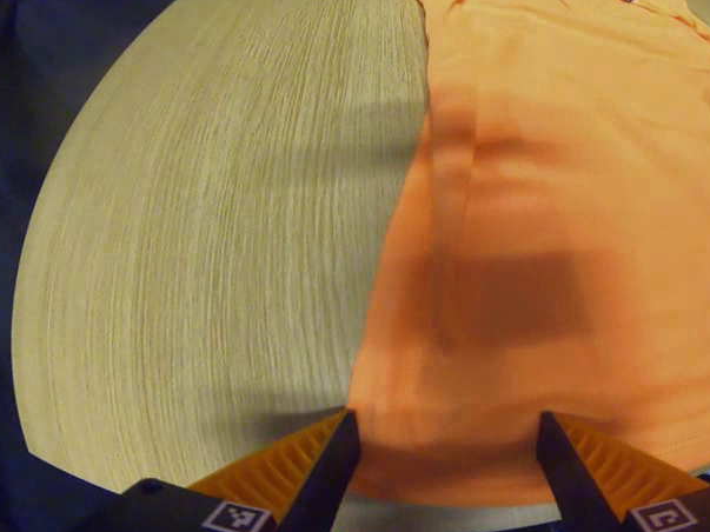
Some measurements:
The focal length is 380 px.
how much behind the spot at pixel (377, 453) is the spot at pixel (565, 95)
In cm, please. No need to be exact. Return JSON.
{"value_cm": 3}
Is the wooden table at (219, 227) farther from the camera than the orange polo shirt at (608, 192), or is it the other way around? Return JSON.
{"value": "wooden table"}
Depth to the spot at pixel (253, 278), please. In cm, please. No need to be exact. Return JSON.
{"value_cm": 18}
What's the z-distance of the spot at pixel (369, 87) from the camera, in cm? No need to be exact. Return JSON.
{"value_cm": 21}
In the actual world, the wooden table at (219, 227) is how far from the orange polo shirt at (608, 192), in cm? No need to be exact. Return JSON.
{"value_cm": 20}
